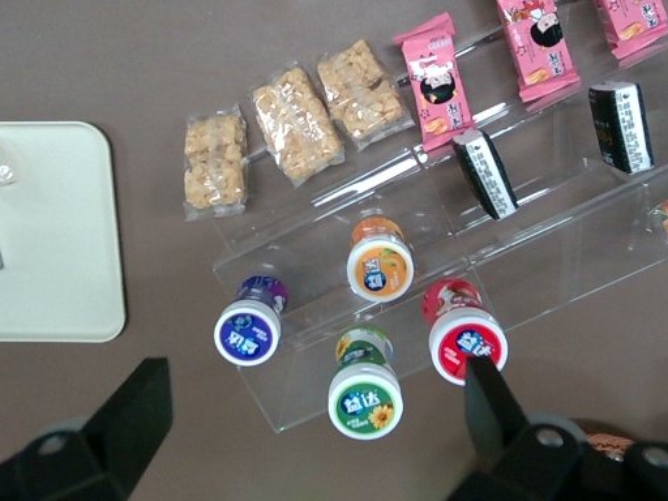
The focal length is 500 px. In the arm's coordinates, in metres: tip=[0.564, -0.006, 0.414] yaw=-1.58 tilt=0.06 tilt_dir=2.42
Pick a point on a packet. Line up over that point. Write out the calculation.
Packet: at (526, 5)
Going straight down, the gripper lands at: (362, 171)
Error right in the image ≈ 0.159 m
Error up in the image ≈ 0.164 m
Image right, in the arm's axes = (cos(yaw), sin(yaw)) = (cos(-1.58), sin(-1.58)) = (-0.009, -1.000)
Image up, in the arm's axes = (-sin(yaw), cos(yaw)) = (1.000, -0.009)
Move = error right · image right + error up · image up = 0.159 · (-0.009, -1.000) + 0.164 · (1.000, -0.009) = (0.163, -0.160) m
Target = tip + move = (0.564, -0.006) + (0.163, -0.160) = (0.727, -0.166) m
Length of the move = √(0.163² + (-0.160)²) = 0.228 m
Lined up to begin with (within 0.02 m)? 0.228 ≥ 0.02, so no
